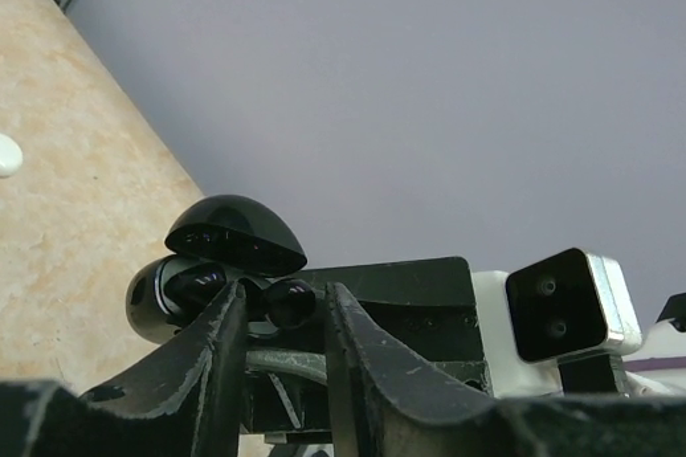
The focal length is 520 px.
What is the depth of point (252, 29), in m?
0.721
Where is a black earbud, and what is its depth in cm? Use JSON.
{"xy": [289, 298], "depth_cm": 15.8}
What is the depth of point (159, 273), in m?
0.144
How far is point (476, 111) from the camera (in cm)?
63.9
